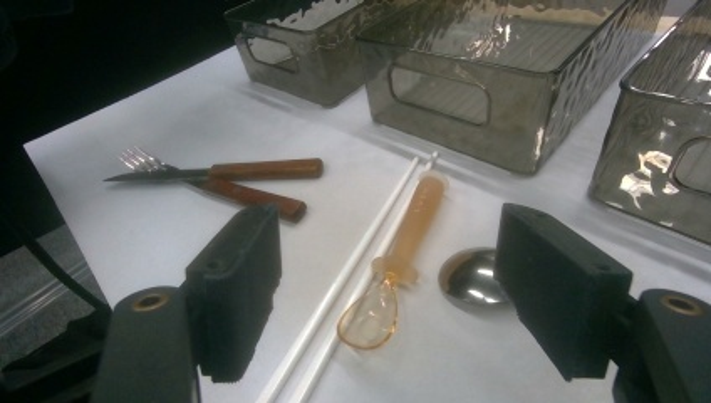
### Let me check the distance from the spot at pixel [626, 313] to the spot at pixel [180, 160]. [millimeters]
357 millimeters

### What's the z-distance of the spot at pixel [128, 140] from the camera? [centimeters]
39.1 centimeters

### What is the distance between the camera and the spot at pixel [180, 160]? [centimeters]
34.5 centimeters

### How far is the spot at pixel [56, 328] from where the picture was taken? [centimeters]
103.5 centimeters

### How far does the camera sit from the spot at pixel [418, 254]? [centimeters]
22.1 centimeters

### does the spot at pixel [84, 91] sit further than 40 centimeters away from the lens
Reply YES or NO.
YES

